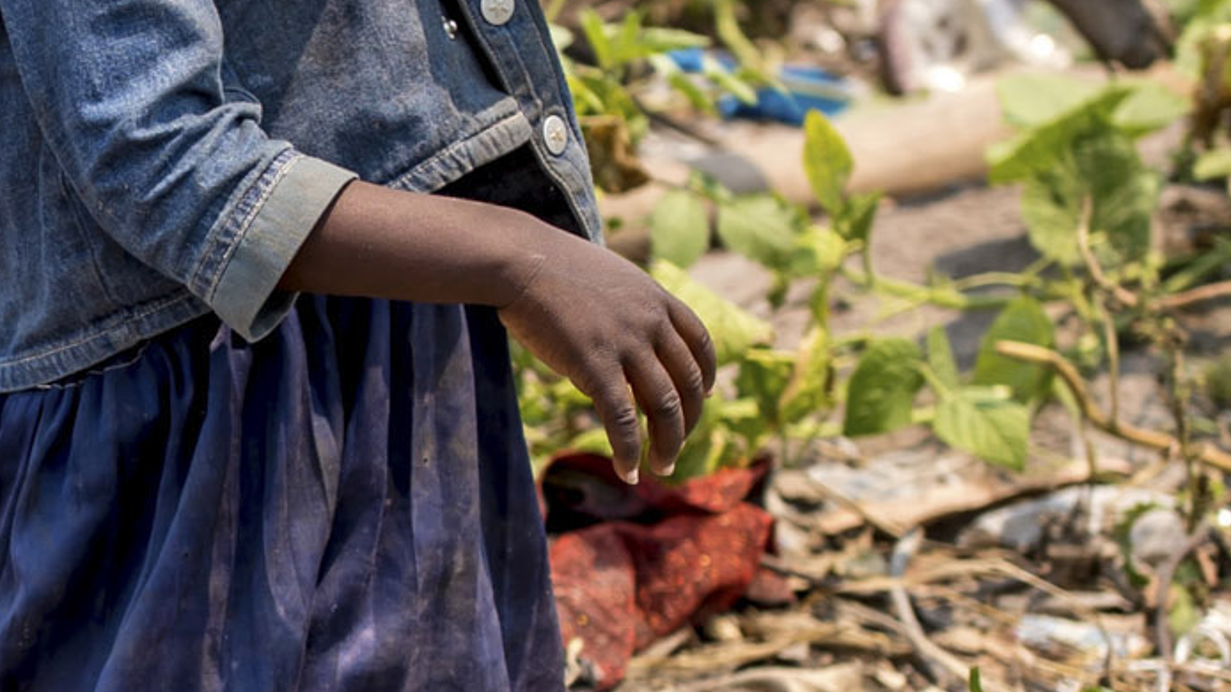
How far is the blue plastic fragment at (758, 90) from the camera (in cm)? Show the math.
Endpoints: (655, 61), (860, 100)
Actual size: about 30.2 cm
Size in the image = sqrt((860 - 655)^2 + (100 - 61)^2) = 209 px
Focal length: about 3260 px
Depth = focal length * actual size / size in the image = 3260 * 30.2 / 209 = 471.1 cm
